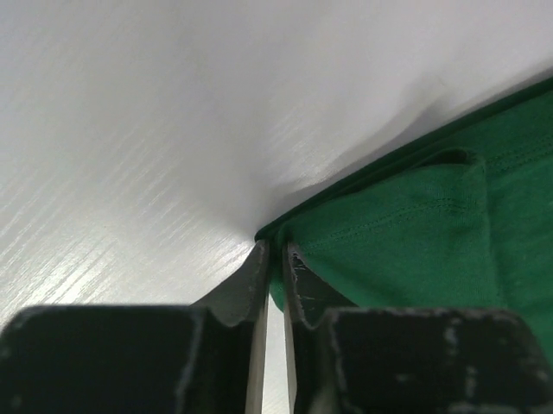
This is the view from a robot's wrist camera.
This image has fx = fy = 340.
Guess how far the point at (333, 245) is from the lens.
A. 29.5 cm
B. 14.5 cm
B. 14.5 cm
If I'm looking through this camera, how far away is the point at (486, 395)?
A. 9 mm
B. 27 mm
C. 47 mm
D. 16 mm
B. 27 mm
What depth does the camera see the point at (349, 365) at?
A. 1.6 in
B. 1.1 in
B. 1.1 in
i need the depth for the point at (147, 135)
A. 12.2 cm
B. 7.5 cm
A. 12.2 cm
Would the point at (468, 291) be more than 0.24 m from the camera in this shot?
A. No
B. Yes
A. No
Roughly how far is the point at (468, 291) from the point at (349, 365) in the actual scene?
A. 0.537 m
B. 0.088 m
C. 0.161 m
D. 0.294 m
C. 0.161 m
